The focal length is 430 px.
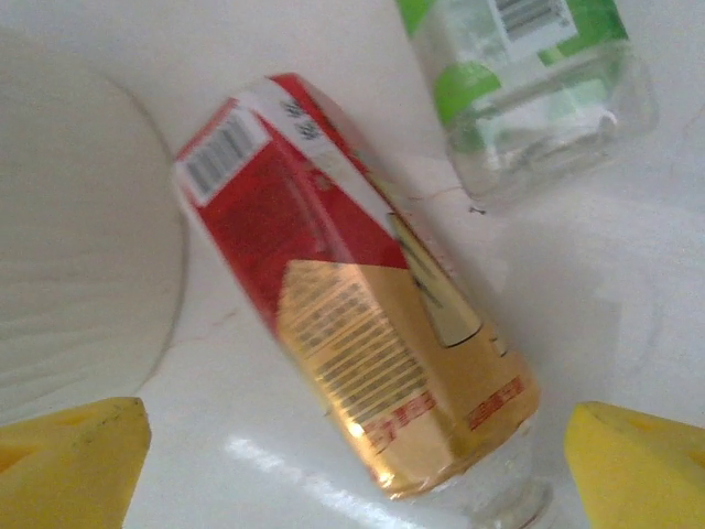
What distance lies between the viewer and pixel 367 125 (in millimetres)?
190

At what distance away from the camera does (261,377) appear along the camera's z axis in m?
0.214

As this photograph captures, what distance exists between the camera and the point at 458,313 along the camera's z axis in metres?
0.118

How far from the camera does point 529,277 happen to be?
0.550ft

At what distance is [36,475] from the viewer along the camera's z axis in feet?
0.207

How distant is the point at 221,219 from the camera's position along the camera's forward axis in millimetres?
142

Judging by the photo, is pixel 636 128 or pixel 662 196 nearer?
pixel 636 128

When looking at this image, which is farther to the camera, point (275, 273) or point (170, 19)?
point (170, 19)

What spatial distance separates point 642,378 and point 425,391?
3.57 inches

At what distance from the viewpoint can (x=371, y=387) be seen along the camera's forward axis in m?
0.128

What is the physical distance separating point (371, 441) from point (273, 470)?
107mm

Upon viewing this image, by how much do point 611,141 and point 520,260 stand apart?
0.057 metres

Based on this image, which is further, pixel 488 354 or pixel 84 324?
pixel 84 324

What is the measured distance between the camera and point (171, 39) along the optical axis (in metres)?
0.230

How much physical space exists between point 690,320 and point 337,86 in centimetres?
16.5

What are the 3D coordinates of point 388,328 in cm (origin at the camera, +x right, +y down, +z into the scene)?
(1.1, 1.8, 12.3)

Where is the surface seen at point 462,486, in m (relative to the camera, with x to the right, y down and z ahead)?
(0.046, 0.092, 0.179)

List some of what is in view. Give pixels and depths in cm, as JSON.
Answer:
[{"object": "red-and-amber labelled plastic bottle", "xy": [353, 331], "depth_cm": 12.7}]
